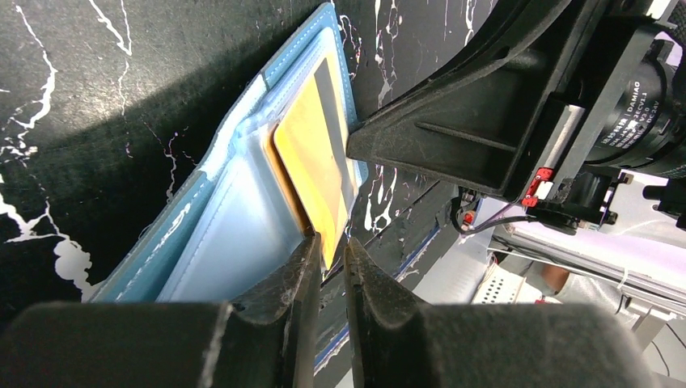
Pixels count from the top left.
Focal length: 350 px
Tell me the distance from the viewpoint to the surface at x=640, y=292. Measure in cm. Roughly 65.9 cm.
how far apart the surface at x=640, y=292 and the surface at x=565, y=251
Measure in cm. I'd say 14.3 cm.
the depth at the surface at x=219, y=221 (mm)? Maybe 107 mm.
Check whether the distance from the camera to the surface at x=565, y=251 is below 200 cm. Yes
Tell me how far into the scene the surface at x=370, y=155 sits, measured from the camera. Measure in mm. The surface at x=370, y=155 sits about 173 mm away.
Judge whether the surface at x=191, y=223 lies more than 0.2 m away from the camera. No
